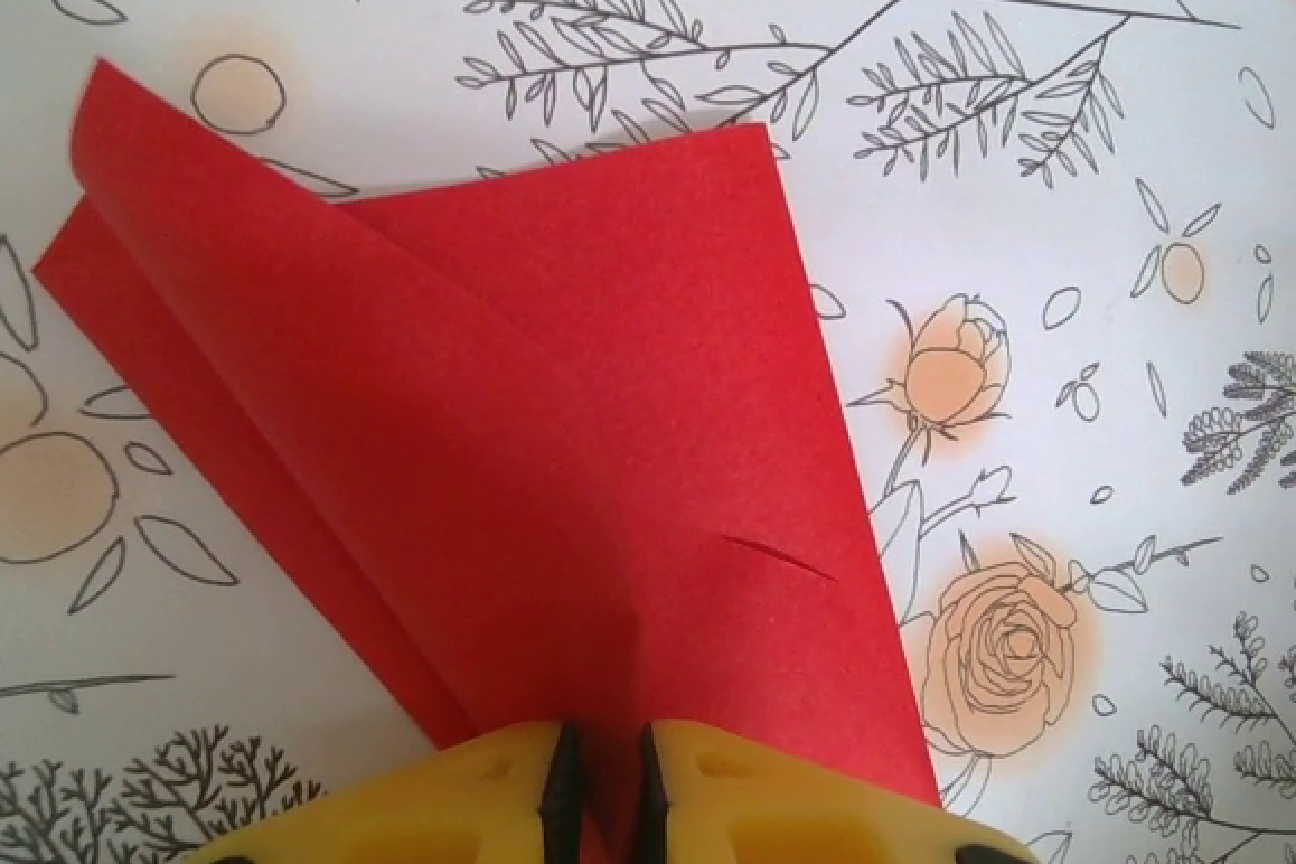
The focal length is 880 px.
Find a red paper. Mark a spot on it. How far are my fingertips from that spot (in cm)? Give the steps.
Where the fingertips would meet: at (604, 757), depth ≈ 9.4 cm
Red paper: at (522, 415), depth ≈ 8.8 cm
Forward = object depth − fingertip depth = 8.8 − 9.4 = -0.6 cm
Right of the fingertips ≈ -0.8 cm
Down from the fingertips ≈ -3.7 cm
Total distance = √(forward² + right² + down²) = √((-0.6)² + (-0.8)² + (-3.7)²) = 3.8 cm
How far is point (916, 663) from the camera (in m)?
0.112
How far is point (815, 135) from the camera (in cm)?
10.8
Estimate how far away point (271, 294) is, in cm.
8.0
